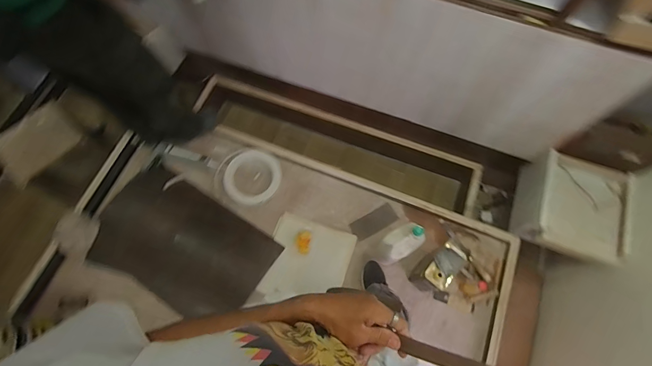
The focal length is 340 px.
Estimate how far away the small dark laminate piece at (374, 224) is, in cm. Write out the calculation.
Edges: (352, 233), (394, 210)
Actual size ≈ 21.0 cm
Size in pixels = √((394 - 352)² + (233 - 210)²) = 48 px
Distance from the camera = focal length × actual size / size in pixels = 340 × 21.0 / 48 = 148.8 cm
